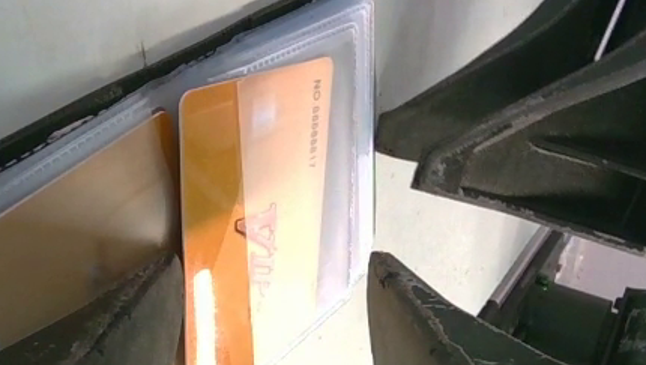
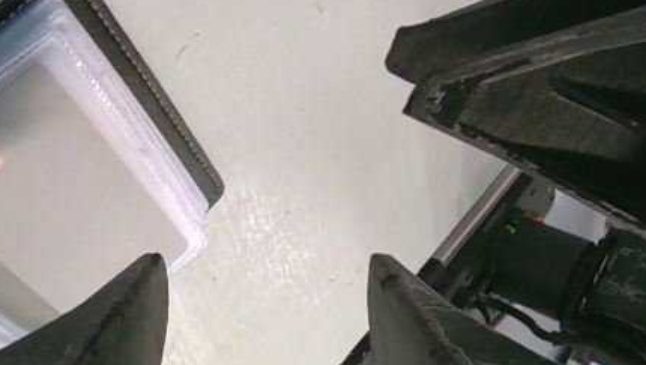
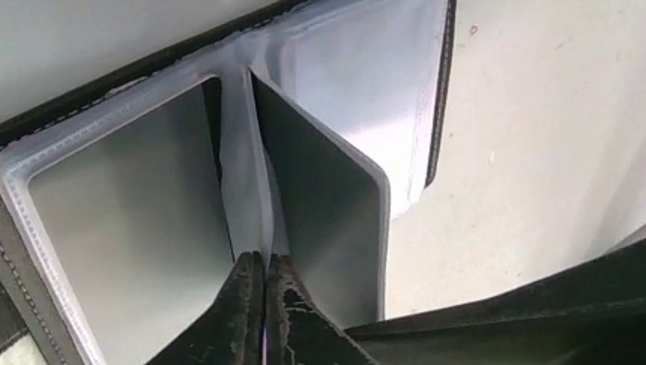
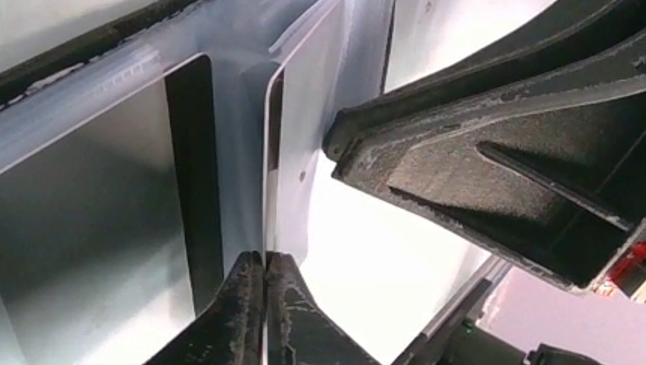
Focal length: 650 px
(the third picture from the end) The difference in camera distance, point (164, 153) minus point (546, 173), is 3.3cm.
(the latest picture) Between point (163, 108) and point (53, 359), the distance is 5.4cm.
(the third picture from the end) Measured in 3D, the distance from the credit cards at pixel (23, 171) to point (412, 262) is 27.6cm.
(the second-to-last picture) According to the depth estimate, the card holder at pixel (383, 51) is 20.2cm from the camera.
